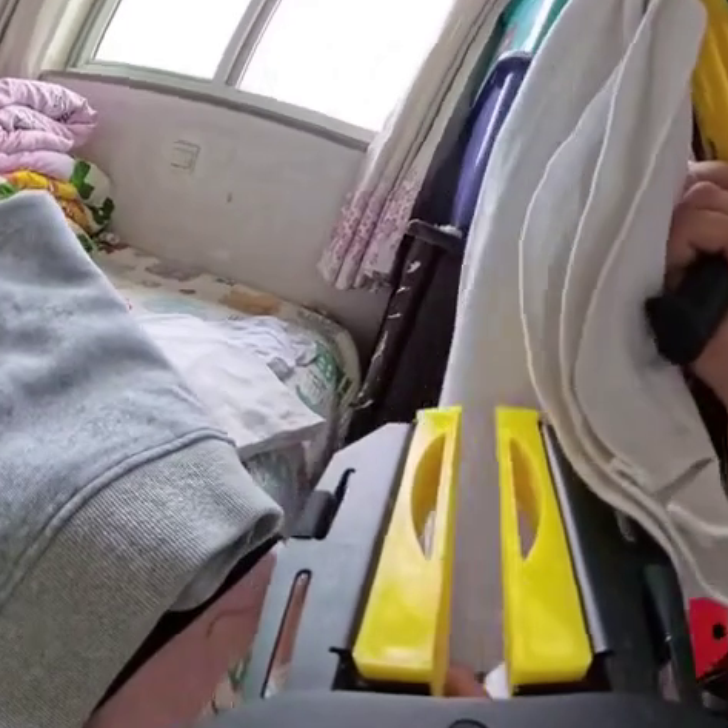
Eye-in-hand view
Q1. What distance is the spot at pixel (450,166) from the camera at? Reply in plain English.
A1. I'd estimate 1.07 m.

Q2. What's the camera depth reading for the spot at pixel (360,145)? Reply in plain English.
A2. Looks like 1.29 m.

Q3. How much greater is the camera distance to the spot at pixel (350,188) than to the spot at pixel (190,641)? Reply in plain English.
A3. The gap is 1.08 m.

Q4. I need to know: is the spot at pixel (276,247) over 0.67 m from the camera? True or false?
A4. true

Q5. Okay, the spot at pixel (613,642) versus the spot at pixel (265,120): which one's closer to the camera? Reply in plain English.
A5. Pretty sure it's the spot at pixel (613,642).

